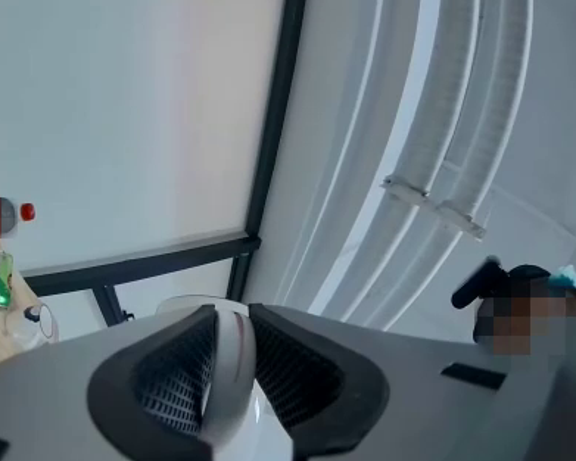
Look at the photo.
<question>I want to know how far the spot at pixel (296, 305) is from the camera. Use cm. Just the number.</question>
<answer>148.1</answer>
<question>What's the distance between the spot at pixel (268, 377) and the spot at pixel (202, 234), in cm? Just the number.</question>
<answer>112.5</answer>
<question>Camera-to-spot at pixel (187, 237) range, in cm? Just the number.</question>
<answer>107.7</answer>
